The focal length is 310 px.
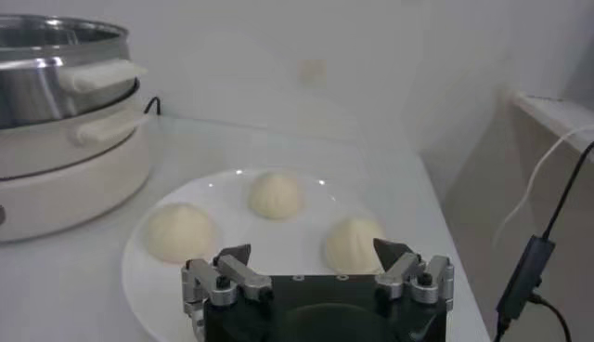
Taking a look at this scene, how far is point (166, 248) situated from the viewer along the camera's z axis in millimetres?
356

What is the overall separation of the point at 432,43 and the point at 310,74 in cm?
23.8

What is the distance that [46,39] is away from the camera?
0.477 metres

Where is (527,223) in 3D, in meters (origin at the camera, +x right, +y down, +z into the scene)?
(0.546, 0.111, 0.725)

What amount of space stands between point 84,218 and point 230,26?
429 mm

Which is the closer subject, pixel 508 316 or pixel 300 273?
pixel 300 273

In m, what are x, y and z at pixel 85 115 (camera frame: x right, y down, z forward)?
(-0.243, -0.069, 0.344)

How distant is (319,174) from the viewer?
1.883 feet

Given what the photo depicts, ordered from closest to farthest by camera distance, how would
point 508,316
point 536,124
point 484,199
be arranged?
1. point 508,316
2. point 536,124
3. point 484,199

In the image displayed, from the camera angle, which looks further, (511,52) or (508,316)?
(511,52)

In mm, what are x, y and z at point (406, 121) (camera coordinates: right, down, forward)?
(228, -118, 649)

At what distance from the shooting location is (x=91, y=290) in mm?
325

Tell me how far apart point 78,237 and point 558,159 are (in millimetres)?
878

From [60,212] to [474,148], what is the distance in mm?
740

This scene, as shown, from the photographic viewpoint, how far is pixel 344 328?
0.406ft

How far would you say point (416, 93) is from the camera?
618mm

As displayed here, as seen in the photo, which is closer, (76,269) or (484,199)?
(76,269)

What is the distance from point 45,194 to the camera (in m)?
0.355

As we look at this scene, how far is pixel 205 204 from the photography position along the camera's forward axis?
17.50 inches

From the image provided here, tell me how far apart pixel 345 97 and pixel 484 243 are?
0.516m

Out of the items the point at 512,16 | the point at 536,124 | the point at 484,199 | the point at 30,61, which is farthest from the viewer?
the point at 484,199

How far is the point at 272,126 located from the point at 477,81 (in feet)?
1.401

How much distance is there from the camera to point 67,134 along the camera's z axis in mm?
339
